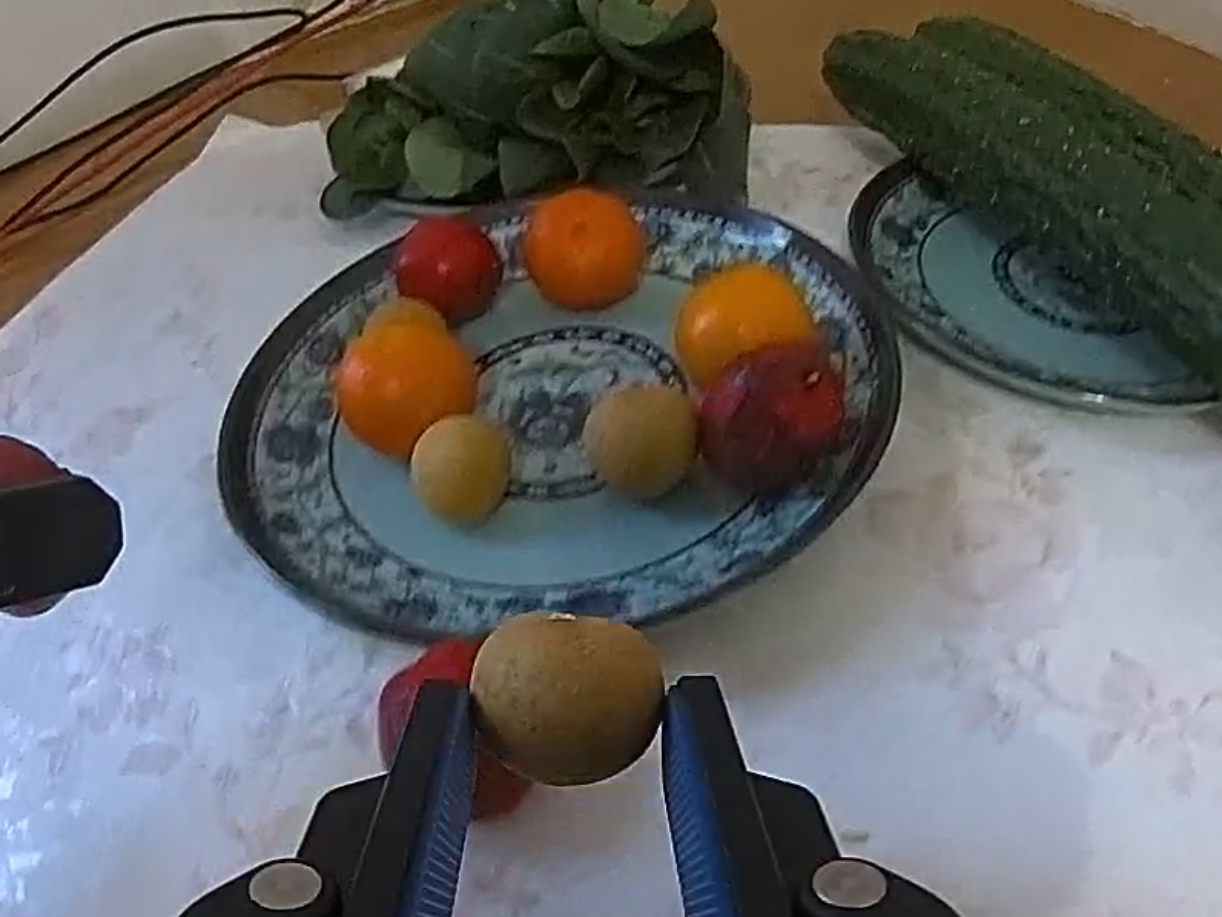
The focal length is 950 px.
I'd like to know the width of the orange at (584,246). 1.4 in
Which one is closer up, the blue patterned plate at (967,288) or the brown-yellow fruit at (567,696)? The brown-yellow fruit
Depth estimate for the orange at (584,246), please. 10.2 in
